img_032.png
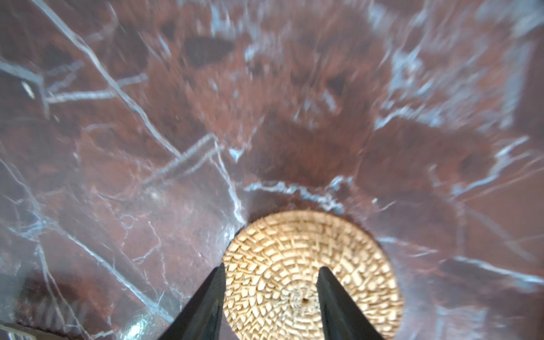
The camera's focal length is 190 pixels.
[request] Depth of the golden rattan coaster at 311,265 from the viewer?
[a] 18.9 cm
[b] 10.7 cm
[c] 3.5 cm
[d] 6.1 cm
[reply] [b]
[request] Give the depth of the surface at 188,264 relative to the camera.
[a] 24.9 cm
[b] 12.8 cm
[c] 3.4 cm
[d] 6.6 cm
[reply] [b]
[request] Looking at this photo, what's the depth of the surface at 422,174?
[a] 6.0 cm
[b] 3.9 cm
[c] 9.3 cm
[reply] [c]
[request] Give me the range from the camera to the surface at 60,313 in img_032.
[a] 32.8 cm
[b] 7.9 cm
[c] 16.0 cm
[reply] [c]
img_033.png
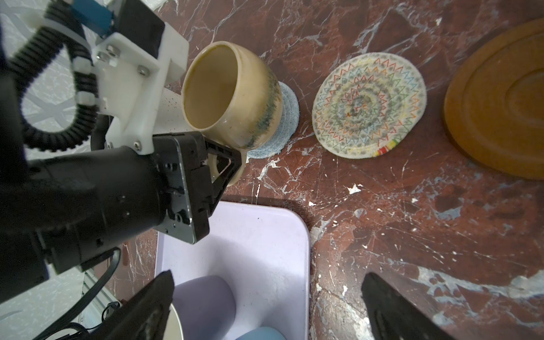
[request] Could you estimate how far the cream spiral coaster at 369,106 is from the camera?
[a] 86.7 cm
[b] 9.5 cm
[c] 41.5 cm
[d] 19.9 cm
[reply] [d]
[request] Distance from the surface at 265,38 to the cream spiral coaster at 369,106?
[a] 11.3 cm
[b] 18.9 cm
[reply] [b]
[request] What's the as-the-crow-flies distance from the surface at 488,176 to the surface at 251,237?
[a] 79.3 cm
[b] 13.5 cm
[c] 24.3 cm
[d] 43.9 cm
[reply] [c]
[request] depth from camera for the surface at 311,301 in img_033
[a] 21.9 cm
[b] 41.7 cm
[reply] [a]
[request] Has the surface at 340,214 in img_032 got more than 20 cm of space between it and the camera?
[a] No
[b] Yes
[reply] [a]
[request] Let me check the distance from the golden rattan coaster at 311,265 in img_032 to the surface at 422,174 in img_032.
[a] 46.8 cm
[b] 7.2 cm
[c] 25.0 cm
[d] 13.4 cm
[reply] [b]
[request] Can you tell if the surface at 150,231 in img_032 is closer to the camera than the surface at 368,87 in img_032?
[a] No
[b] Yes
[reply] [a]
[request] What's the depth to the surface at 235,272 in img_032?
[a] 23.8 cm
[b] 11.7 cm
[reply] [b]
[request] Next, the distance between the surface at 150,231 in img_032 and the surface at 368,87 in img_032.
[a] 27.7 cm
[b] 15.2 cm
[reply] [b]
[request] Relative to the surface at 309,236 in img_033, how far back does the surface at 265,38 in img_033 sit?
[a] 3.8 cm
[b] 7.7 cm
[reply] [b]
